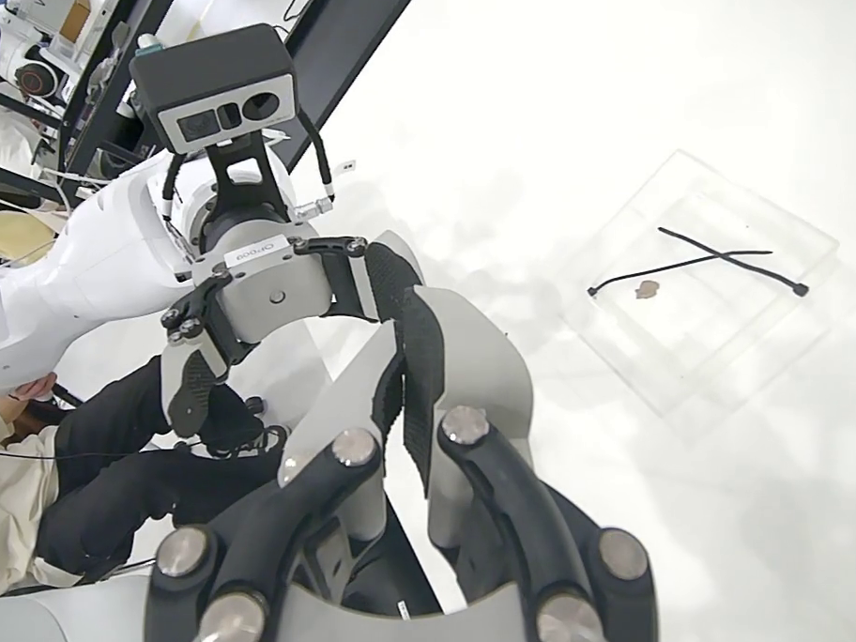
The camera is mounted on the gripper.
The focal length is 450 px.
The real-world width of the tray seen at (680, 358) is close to 12.7 cm.
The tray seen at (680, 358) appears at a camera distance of 25.2 cm.
